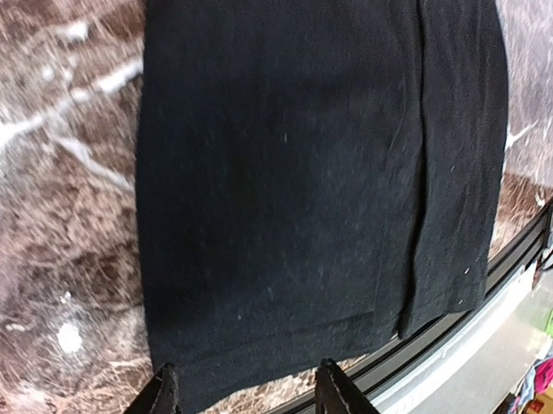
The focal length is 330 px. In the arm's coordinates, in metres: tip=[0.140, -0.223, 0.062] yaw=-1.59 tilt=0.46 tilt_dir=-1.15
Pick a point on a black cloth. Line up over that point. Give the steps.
Black cloth: at (324, 111)
Where the gripper would land: (202, 307)
Gap right in the image ≈ 0.061 m
Gap up in the image ≈ 0.082 m
Image right, in the arm's axes = (cos(yaw), sin(yaw)) = (cos(-1.59), sin(-1.59)) = (-0.019, -1.000)
Image up, in the arm's axes = (-sin(yaw), cos(yaw)) = (1.000, -0.019)
Move = gap right * image right + gap up * image up = 0.061 * (-0.019, -1.000) + 0.082 * (1.000, -0.019) = (0.081, -0.063) m
Goal = tip + move = (0.140, -0.223) + (0.081, -0.063) = (0.221, -0.286) m
Distance to move = sqrt(0.081^2 + (-0.063)^2) = 0.103 m
Lined up already (within 0.02 m)? 0.103 >= 0.02, so no
